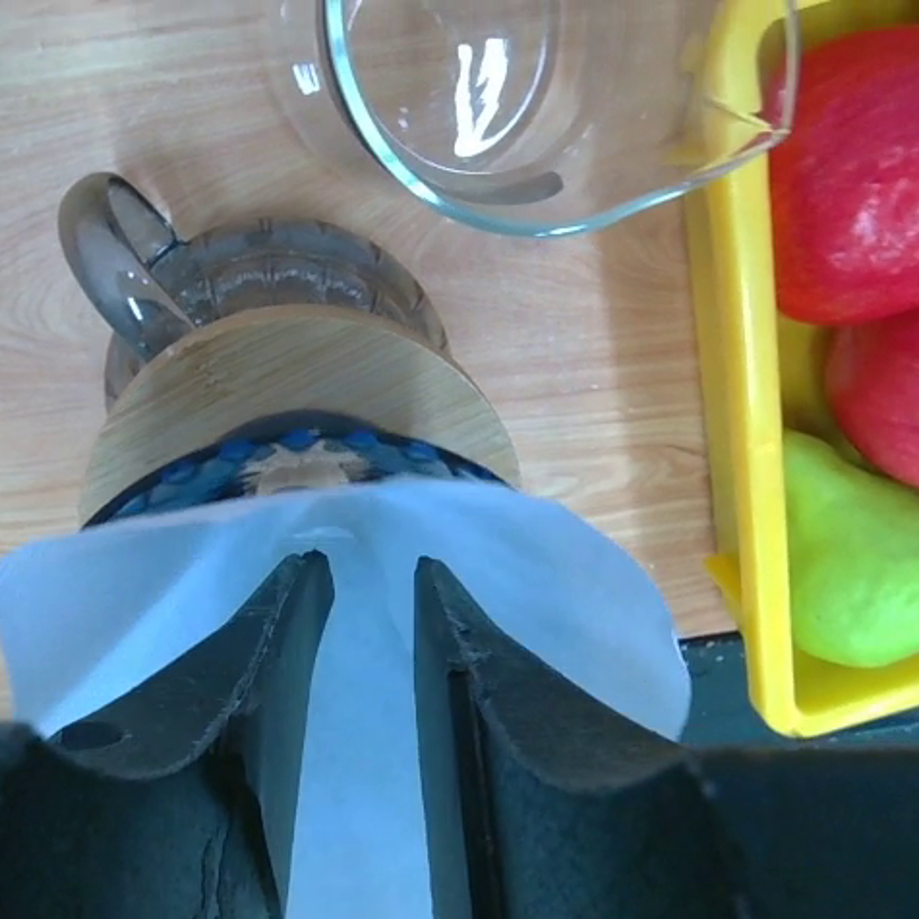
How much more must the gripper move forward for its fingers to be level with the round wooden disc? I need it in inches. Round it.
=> 2
